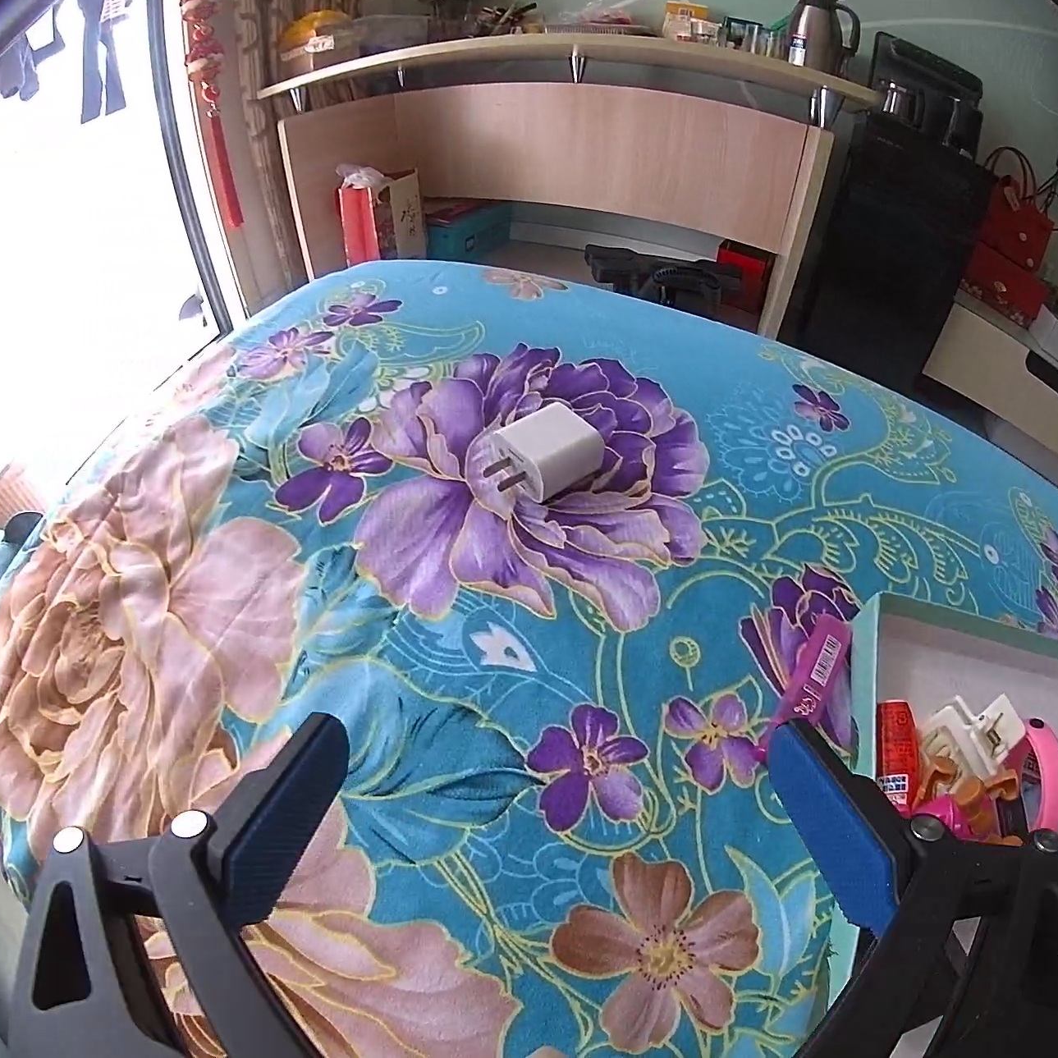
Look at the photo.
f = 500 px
**Question:** Estimate where the small white cube-shaped wall charger is relative to the camera in 3D, returning x, y, z in millimeters with axes x right, y down, z forward.
**Answer:** (-4, -60, 243)

